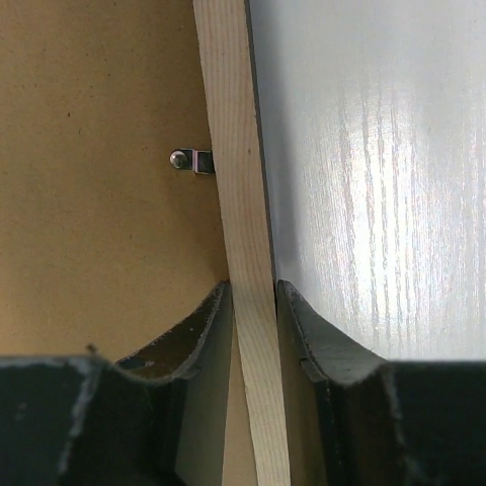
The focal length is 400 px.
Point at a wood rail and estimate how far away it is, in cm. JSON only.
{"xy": [228, 122], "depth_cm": 12.8}
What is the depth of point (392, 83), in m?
0.14
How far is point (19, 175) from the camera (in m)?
0.15
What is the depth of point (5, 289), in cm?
16.3
